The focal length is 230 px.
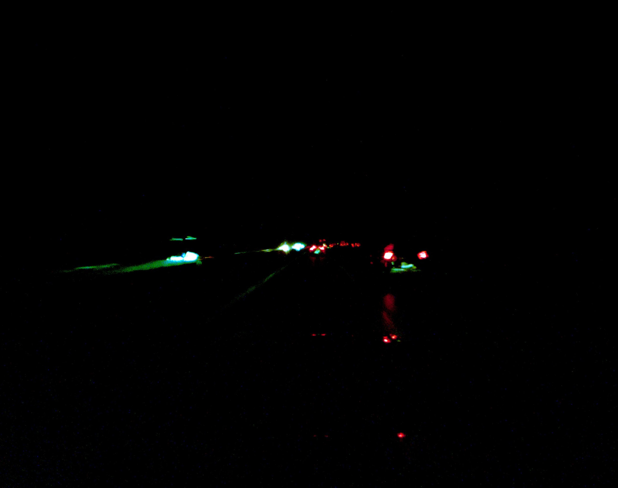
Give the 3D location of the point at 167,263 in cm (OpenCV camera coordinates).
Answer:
(-518, 73, 822)

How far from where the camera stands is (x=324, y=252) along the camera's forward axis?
28906mm

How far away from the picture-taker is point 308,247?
2890 cm

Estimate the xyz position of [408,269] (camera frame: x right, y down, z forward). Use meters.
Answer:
(3.35, 0.92, 8.14)

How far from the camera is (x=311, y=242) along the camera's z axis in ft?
94.6

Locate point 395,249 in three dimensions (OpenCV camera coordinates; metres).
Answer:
(3.00, 0.26, 8.44)

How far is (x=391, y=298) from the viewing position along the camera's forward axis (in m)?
6.46

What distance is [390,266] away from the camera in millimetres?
8453

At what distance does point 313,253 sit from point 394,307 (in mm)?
23276

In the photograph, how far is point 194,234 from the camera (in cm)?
3161

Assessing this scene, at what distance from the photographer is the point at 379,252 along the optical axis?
10.7m

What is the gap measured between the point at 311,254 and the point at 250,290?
21.1m

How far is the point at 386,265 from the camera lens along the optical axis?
27.9ft

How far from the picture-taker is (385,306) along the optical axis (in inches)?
230
